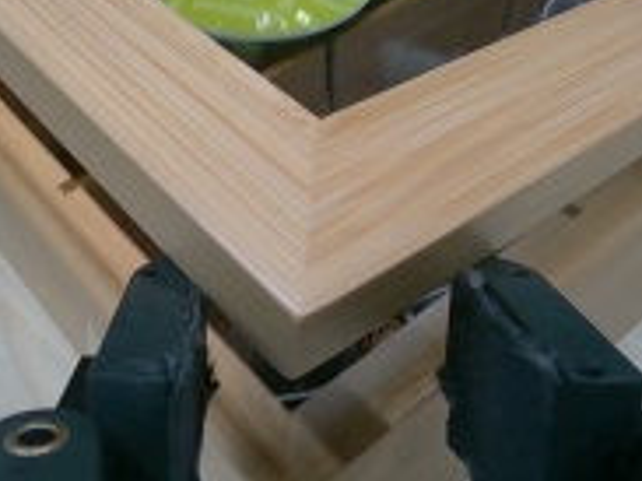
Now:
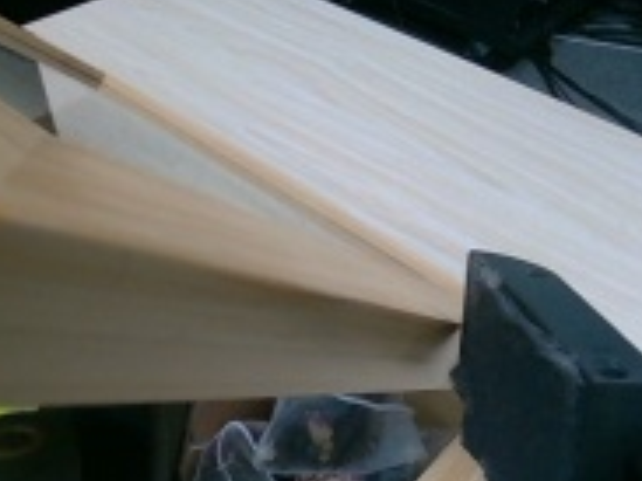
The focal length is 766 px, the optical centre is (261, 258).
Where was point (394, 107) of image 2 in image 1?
out of view
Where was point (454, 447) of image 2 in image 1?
out of view
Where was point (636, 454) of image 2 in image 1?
on the gripper
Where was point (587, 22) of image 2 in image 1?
out of view
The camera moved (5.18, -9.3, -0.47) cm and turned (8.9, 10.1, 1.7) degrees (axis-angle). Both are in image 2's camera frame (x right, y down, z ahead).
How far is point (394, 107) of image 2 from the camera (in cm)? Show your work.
In image 1: out of view, so can't triangulate
Depth: about 49.0 cm
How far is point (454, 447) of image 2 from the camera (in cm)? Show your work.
In image 1: out of view, so can't triangulate
Depth: about 21.5 cm
